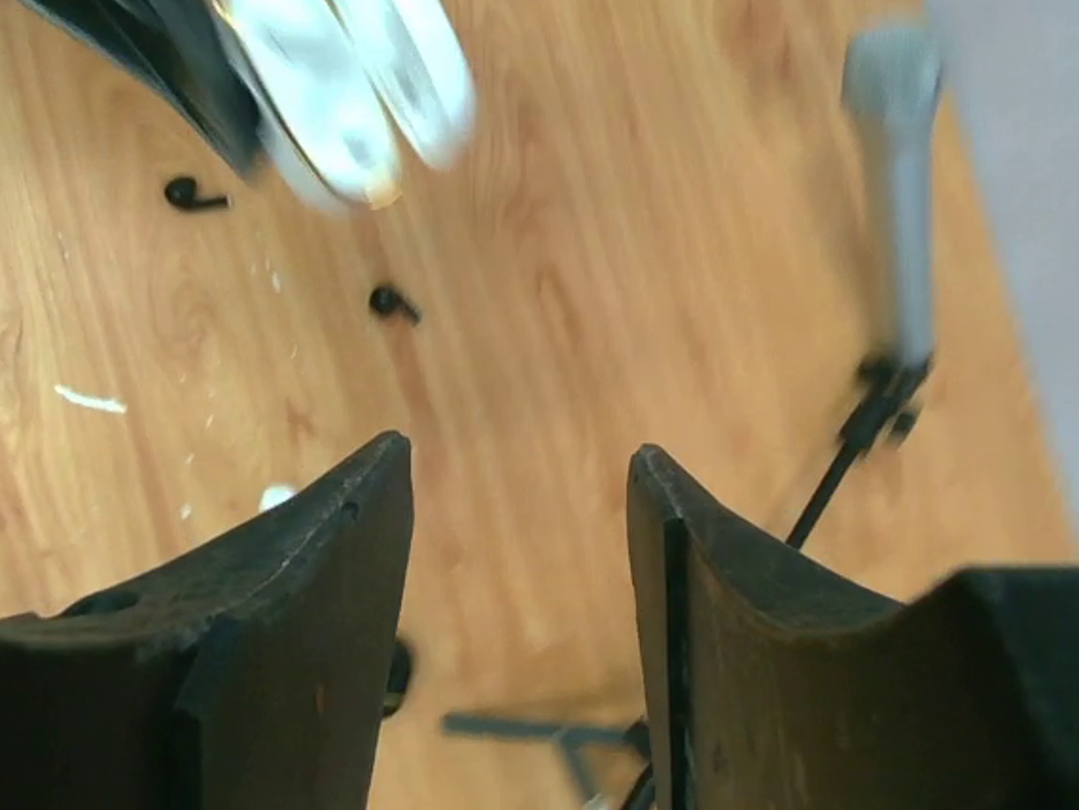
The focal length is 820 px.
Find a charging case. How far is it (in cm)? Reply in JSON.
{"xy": [343, 50], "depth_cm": 17.2}
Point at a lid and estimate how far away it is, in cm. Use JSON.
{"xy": [389, 6], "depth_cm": 16.4}
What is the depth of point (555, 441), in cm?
47.5
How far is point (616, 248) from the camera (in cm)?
49.8
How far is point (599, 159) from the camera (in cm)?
49.9
